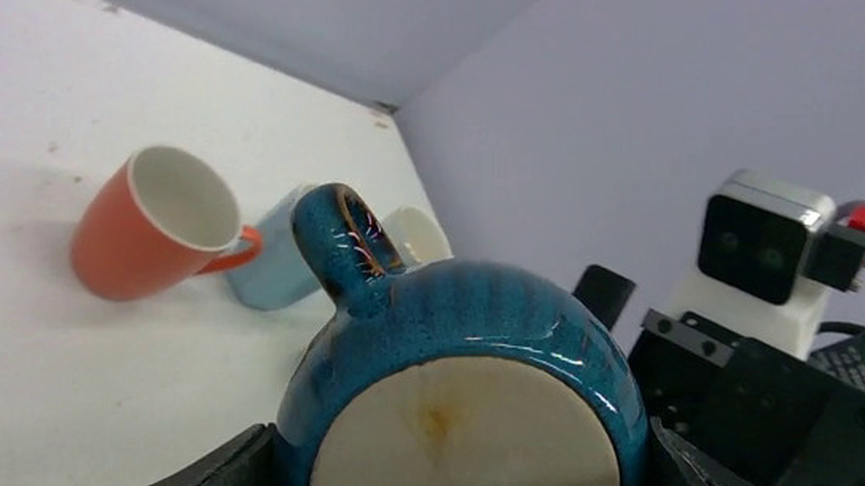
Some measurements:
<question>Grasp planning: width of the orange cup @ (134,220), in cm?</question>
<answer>The true width of the orange cup @ (134,220) is 11.0 cm.</answer>
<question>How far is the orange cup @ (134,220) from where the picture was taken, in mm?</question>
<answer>The orange cup @ (134,220) is at a depth of 384 mm.</answer>
